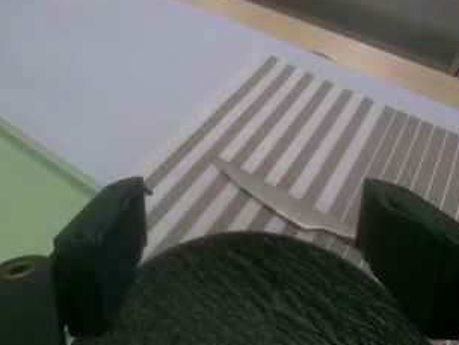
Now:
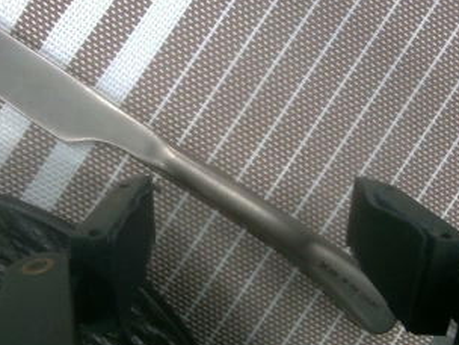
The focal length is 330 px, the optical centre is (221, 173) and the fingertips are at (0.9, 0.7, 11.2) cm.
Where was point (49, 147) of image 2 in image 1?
[295, 233]
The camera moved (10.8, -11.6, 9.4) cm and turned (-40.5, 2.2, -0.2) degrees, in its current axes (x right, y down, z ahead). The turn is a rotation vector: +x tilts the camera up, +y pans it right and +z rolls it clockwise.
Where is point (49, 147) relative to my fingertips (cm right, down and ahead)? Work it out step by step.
Match in image 1: (295, 233)
Lens distortion: small
Without the rotation = (295, 233) rotated by (40.5, -2.2, 0.2) degrees = (291, -18)
Disparity in x = 291 − 49 = 242 px
Pixels from centre = 291 − 221 = 70 px
Depth = (focal length × move right − pixels from centre × move ahead) ÷ disparity = (330 × 10.8 − 70 × 9.4) ÷ 242 = (3564 − 658) ÷ 242 = 2906 ÷ 242 = 12.0 cm
Right of the camera = (x − centre x) × depth ÷ focal length = (49 − 221) × 12.0 ÷ 330 = -6.3 cm
Down from the camera = (y − centre y) × depth ÷ focal length = (147 − 173) × 12.0 ÷ 330 = -0.9 cm
Offset = (right, down, depth) − fingertips = (-6.3, -0.9, 12.0) − (0.9, 0.7, 11.2) = (-7.2, -1.6, 0.8) cm
Between the fingers? no
